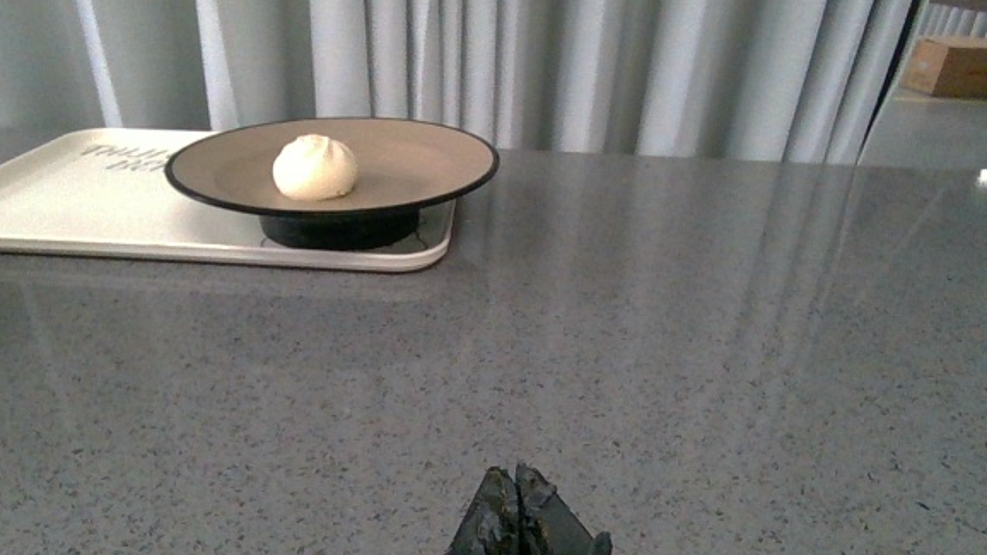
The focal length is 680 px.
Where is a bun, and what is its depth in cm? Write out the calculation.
Pixel: (315, 166)
Endpoints: (272, 168), (357, 168)
Span in pixels = 357 - 272 = 85 px
Physical span: about 6.0 cm
Depth = focal length * physical span / span in pixels = 680 * 6.0 / 85 = 48.0 cm
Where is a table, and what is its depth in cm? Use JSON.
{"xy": [714, 427], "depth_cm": 30.1}
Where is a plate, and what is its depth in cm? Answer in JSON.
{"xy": [407, 154], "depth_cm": 54.2}
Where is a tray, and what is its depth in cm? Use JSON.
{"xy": [31, 197], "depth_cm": 54.9}
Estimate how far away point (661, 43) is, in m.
0.650
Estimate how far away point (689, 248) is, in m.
0.479
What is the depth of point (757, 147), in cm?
68.5
